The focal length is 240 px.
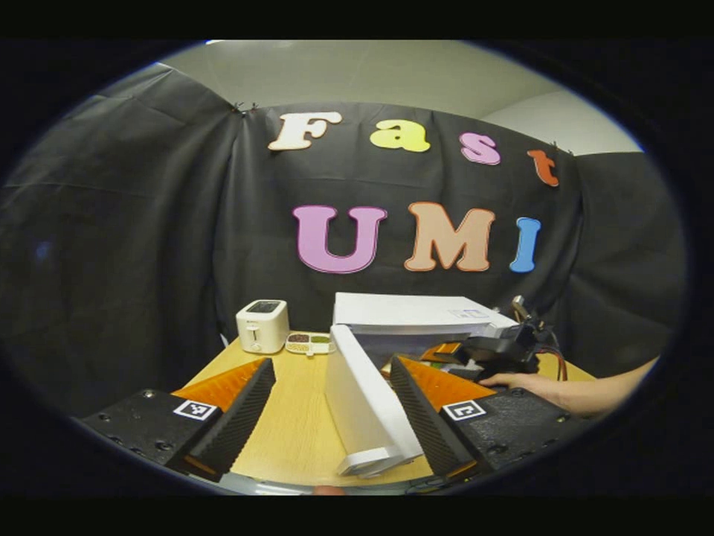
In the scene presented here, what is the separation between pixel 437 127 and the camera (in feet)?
2.344

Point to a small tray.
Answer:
[309, 342]

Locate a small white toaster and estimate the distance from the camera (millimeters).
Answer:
(262,325), 605 millimeters

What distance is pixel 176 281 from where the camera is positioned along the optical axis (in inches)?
24.33

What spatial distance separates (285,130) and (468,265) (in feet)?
2.786

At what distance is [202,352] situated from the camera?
2.411 ft

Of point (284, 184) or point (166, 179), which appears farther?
point (284, 184)

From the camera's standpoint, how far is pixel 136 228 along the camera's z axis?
444 millimetres

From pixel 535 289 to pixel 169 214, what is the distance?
1.384 metres

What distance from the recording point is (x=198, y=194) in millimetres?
647

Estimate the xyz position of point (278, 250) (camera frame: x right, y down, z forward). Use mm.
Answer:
(-265, -69, 771)

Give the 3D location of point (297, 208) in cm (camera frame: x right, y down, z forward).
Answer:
(-19.4, -22.8, 75.0)

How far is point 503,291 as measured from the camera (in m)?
0.817

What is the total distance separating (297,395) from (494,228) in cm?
87.3

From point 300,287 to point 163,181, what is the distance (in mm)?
623

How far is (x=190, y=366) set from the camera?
26.37 inches

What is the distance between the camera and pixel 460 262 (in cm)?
78.1

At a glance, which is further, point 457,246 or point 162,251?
point 457,246
